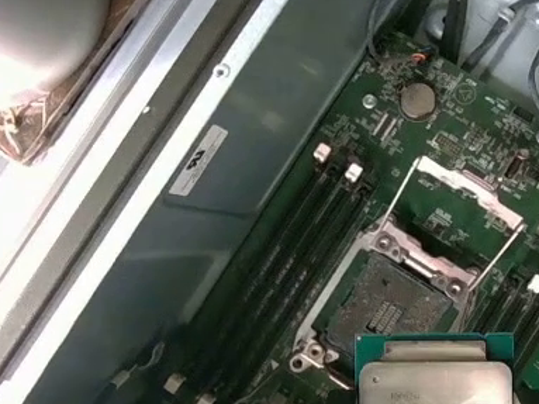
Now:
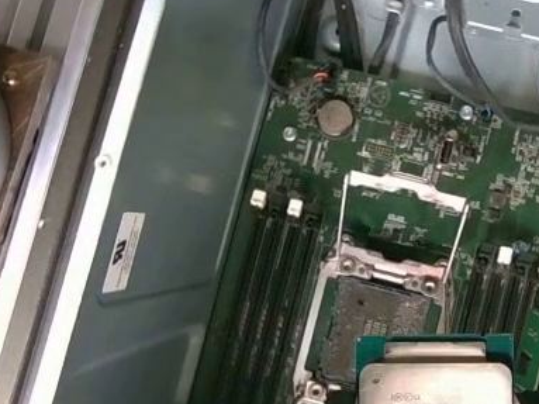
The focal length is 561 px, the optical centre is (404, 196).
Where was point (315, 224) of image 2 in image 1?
[366, 194]
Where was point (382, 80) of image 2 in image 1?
[472, 80]
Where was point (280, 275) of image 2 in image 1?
[317, 231]
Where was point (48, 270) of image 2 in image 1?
[138, 156]
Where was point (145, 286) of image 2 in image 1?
[201, 200]
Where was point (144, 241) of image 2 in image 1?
[216, 158]
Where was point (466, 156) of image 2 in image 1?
[529, 178]
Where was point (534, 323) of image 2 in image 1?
out of view
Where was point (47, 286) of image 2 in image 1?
[132, 169]
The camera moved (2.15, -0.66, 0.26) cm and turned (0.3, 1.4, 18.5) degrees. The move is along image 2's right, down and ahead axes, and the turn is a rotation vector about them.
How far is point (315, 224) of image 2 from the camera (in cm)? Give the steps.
In image 1: (366, 194)
Lens distortion: small
Corrected for the turn = (366, 194) rotated by (-0.3, -1.4, -18.5) degrees = (354, 211)
Shift in x = 354 − 315 = 39 px
Pixels from centre = 354 − 404 = -50 px
Depth = (focal length × move right − pixels from centre × move ahead) ÷ shift = (561 × 2.15 − (-50) × 0.26) ÷ 39 = (1206.15 − (-13)) ÷ 39 = 1219.15 ÷ 39 = 31.3 cm
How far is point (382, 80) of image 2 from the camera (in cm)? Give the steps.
In image 1: (472, 80)
Lens distortion: small
Corrected for the turn = (472, 80) rotated by (-0.3, -1.4, -18.5) degrees = (419, 70)
Shift in x = 419 − 382 = 37 px
Pixels from centre = 419 − 404 = 15 px
Depth = (focal length × move right − pixels from centre × move ahead) ÷ shift = (561 × 2.15 − 15 × 0.26) ÷ 37 = (1206.15 − 3.9) ÷ 37 = 1202.25 ÷ 37 = 32.5 cm
